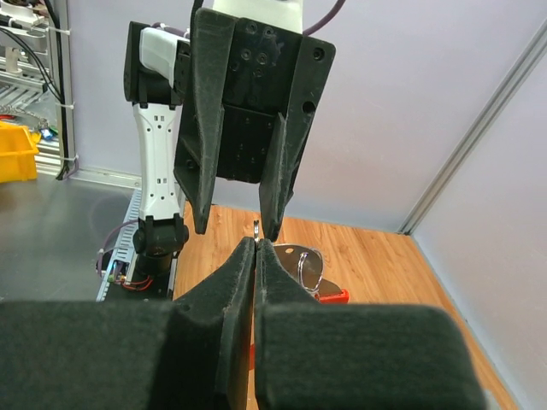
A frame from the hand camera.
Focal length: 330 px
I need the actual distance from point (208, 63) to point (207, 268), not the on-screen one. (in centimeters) 59 centimeters.
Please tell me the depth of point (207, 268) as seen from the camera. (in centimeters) 72 centimeters.
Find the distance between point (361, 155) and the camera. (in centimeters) 93 centimeters.
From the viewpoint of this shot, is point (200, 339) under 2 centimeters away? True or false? False.
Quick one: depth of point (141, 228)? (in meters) 0.58 meters.
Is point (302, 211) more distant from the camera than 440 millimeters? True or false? True.
